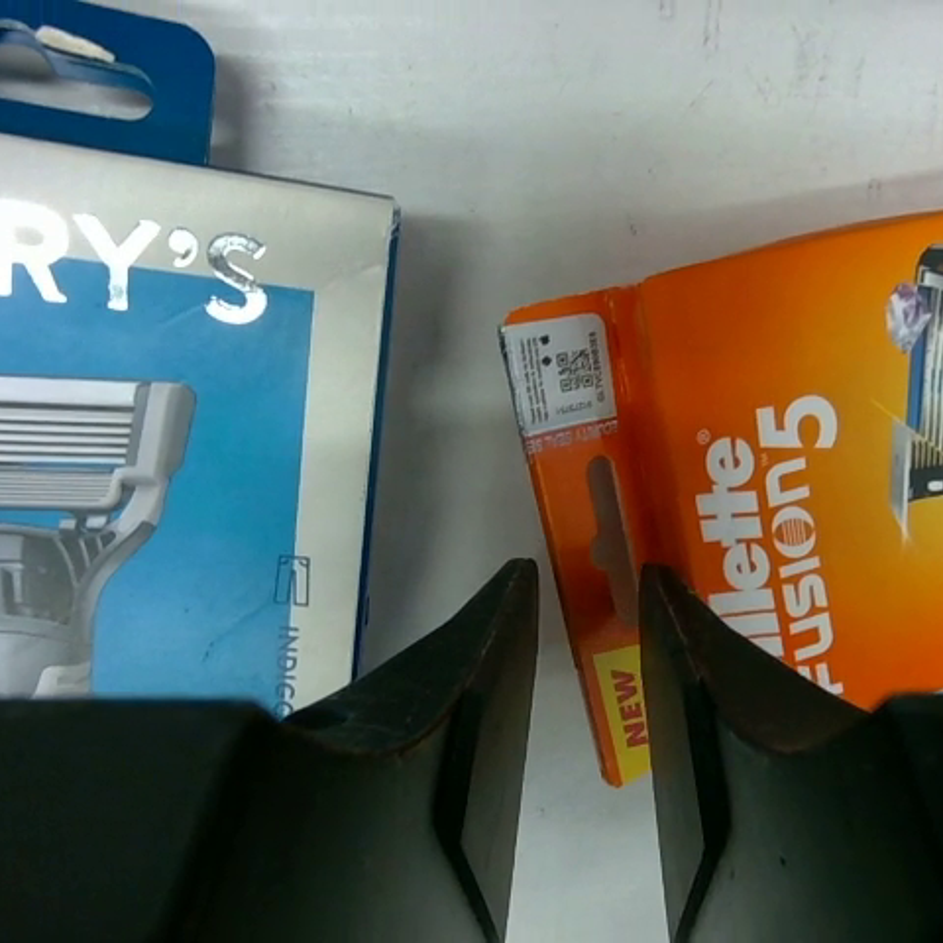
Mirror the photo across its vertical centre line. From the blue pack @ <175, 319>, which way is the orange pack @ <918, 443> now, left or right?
Left.
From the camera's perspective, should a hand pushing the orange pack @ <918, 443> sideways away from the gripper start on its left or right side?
Left.
